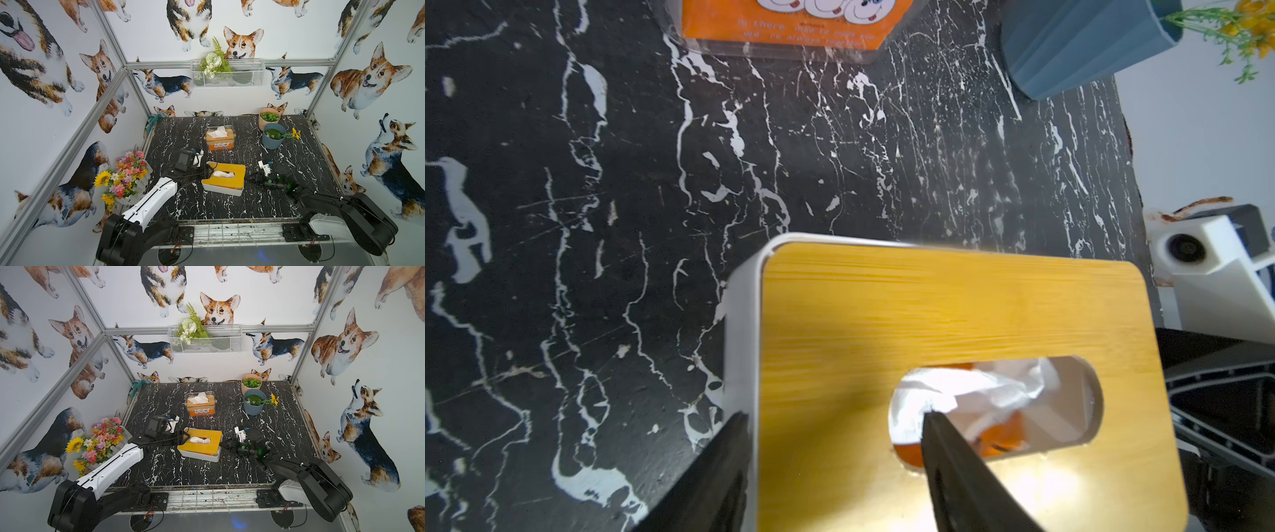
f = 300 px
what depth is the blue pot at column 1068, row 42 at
around 11.5 inches

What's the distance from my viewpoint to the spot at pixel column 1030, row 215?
around 13.6 inches

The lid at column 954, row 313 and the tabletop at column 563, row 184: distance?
around 7.6 inches

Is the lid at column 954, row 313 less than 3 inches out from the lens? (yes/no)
no

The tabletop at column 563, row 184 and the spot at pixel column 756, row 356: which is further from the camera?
the tabletop at column 563, row 184

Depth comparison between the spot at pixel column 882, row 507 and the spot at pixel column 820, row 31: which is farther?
the spot at pixel column 820, row 31

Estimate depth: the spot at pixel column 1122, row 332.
around 6.1 inches

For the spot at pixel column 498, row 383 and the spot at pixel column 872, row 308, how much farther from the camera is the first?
around 0.9 inches

